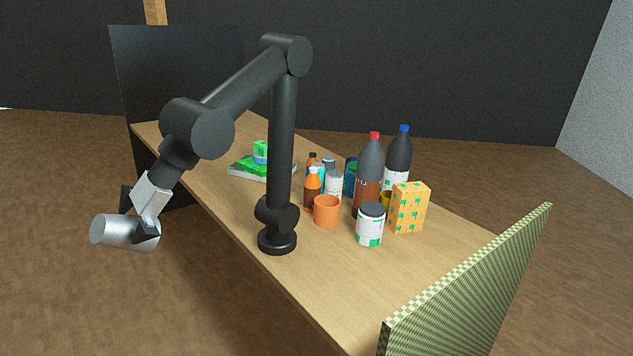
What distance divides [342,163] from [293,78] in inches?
33.10

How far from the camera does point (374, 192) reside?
115.9 cm

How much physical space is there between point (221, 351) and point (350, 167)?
36.29 inches

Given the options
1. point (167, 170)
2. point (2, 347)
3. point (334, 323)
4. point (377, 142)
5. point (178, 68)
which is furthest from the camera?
point (178, 68)

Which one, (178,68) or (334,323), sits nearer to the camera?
(334,323)

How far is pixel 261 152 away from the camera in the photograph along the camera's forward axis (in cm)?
143.5

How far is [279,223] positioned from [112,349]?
3.360ft

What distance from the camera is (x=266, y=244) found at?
1007mm

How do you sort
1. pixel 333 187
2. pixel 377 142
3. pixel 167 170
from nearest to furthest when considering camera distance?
pixel 167 170
pixel 377 142
pixel 333 187

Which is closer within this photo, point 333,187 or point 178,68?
point 333,187

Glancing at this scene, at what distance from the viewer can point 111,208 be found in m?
2.311

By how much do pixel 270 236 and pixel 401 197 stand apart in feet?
1.382

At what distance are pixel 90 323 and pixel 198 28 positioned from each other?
159.9cm

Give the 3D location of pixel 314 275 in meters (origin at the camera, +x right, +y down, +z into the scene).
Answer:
(-0.007, 0.268, 0.956)

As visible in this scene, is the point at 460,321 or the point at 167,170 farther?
the point at 460,321

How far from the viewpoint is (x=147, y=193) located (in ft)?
2.042

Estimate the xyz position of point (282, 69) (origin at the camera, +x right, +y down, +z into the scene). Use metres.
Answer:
(-0.075, -0.242, 0.773)

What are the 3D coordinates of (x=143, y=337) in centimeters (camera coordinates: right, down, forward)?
(-73.0, 67.4, 145.8)

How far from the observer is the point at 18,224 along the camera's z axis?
2098 millimetres

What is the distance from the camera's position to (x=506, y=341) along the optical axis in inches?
60.83

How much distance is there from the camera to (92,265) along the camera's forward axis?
5.983ft

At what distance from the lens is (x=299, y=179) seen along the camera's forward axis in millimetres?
1468

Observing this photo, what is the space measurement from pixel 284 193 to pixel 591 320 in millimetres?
1726
